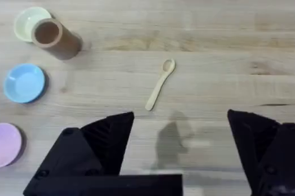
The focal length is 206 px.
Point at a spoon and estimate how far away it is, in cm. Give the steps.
Pixel: (160, 85)
Edge pixels: (147, 110), (172, 59)
Apparent size = sqrt((172 - 147)**2 + (110 - 59)**2) = 57 px
Actual size ~ 11.1 cm
Depth = focal length * actual size / apparent size = 206 * 11.1 / 57 = 40.1 cm
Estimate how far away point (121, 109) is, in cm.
39.2
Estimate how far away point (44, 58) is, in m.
0.420
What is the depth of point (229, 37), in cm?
41.2
